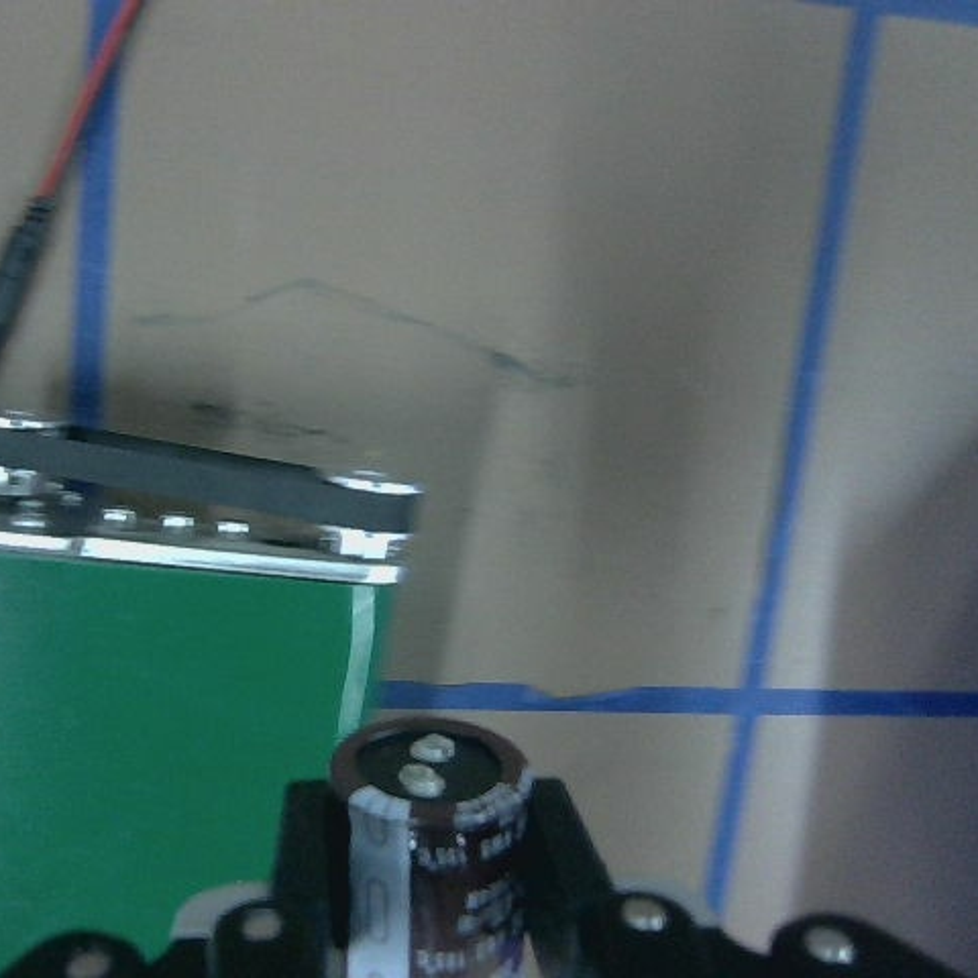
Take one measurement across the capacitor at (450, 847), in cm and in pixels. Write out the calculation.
True size ≈ 2.3 cm
Endpoints: (349, 847), (518, 847)
Size in the image = 518 - 349 = 169 px
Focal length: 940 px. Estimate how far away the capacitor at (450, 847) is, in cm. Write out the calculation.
Distance = focal length · true size / size in the image = 940 · 2.3 / 169 = 12.8 cm
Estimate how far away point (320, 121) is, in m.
0.264
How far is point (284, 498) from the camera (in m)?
0.223
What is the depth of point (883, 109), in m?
0.283
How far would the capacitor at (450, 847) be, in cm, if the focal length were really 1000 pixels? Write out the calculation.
Distance = focal length · true size / size in the image = 1000 · 2.3 / 169 = 13.6 cm
